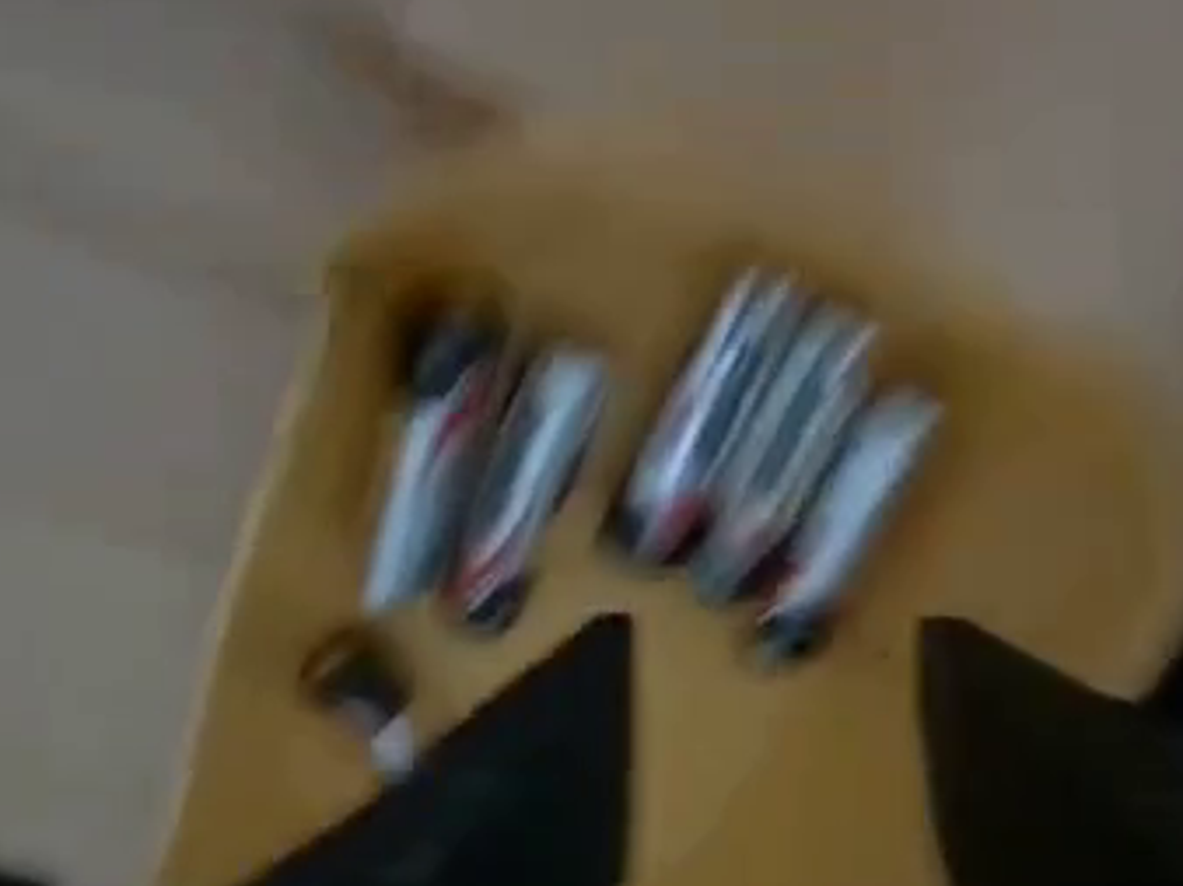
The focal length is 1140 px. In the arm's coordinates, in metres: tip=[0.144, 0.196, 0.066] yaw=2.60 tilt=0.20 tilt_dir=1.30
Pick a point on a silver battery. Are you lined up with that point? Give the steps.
Silver battery: pixel (817, 390)
Going straight down, the gripper lands at: (721, 322)
Error right in the picture ~ 0.014 m
Error up in the picture ~ -0.010 m
Picture right, in the arm's axes = (cos(yaw), sin(yaw)) = (cos(2.60), sin(2.60)) = (-0.857, 0.516)
Picture up, in the arm's axes = (-sin(yaw), cos(yaw)) = (-0.516, -0.857)
Move = error right * picture right + error up * picture up = 0.014 * (-0.857, 0.516) + (-0.010) * (-0.516, -0.857) = (-0.007, 0.016) m
New position = tip + move = (0.144, 0.196) + (-0.007, 0.016) = (0.137, 0.212) m
Distance to move = sqrt((-0.007)**2 + 0.016**2) = 0.017 m
Lined up (within 0.02 m)? 0.017 < 0.02, so yes
